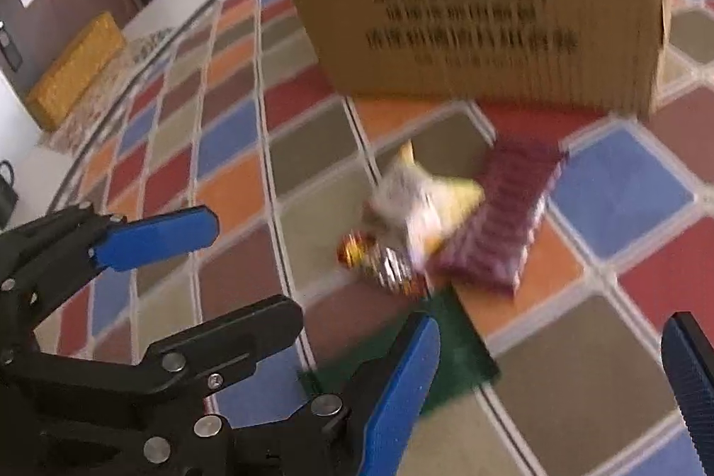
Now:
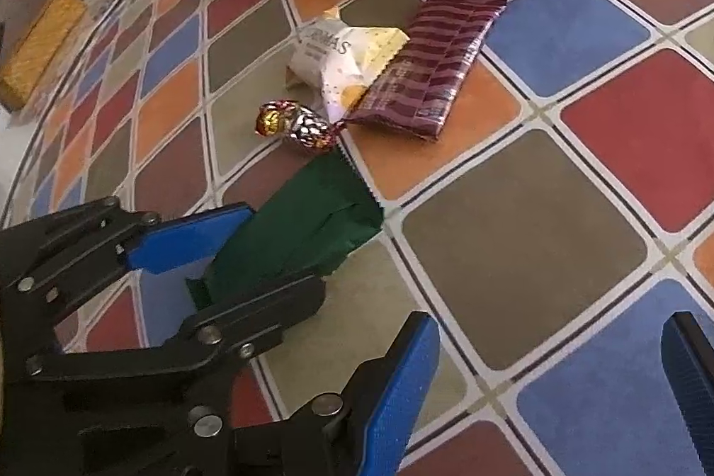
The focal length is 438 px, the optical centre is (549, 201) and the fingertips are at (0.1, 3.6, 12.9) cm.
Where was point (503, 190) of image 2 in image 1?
[570, 344]
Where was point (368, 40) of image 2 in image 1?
[448, 194]
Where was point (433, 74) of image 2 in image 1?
[507, 232]
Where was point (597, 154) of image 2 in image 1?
[646, 317]
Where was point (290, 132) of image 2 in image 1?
[376, 270]
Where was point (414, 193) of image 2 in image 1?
[495, 344]
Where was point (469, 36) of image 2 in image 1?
[536, 193]
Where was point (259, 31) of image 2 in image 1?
[324, 141]
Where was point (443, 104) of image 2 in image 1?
[517, 263]
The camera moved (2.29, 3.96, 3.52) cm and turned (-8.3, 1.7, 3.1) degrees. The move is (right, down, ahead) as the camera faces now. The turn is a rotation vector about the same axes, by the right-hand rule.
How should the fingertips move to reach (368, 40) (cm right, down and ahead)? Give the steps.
Same point in image 1: (448, 194)
Lens distortion: too large to triangulate
Depth ≈ 16.8 cm
Right of the camera ≈ -7.8 cm
Down from the camera ≈ -7.0 cm
Offset = (right, down, depth) - fingertips = (-7.8, -7.0, 16.8) - (0.1, 3.6, 12.9) = (-7.9, -10.6, 3.9) cm
Is that point where the fingertips would close? no
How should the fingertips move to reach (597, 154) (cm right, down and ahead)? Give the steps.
Same point in image 1: (646, 317)
Lens distortion: small
With the camera's turn undone = (646, 317) rotated by (8.3, -1.7, -3.1) degrees = (634, 246)
Disparity in y = 246 - 154 = 92 px
Pixels from centre = 246 - 201 = 45 px
Depth = (focal length × move down - pixels from centre × move ahead) / disparity = (438 × 3.96 - 45 × 3.52) / 92 = (1734.48 - 158.4) / 92 = 1576.08 / 92 = 17.1 cm
Right of the camera = (x - centre x) × depth / focal length = (597 - 549) × 17.1 / 438 = 1.9 cm
Down from the camera = (y - centre y) × depth / focal length = (154 - 201) × 17.1 / 438 = -1.8 cm
Offset = (right, down, depth) - fingertips = (1.9, -1.8, 17.1) - (0.1, 3.6, 12.9) = (1.8, -5.4, 4.2) cm
Is that point where the fingertips would close? no
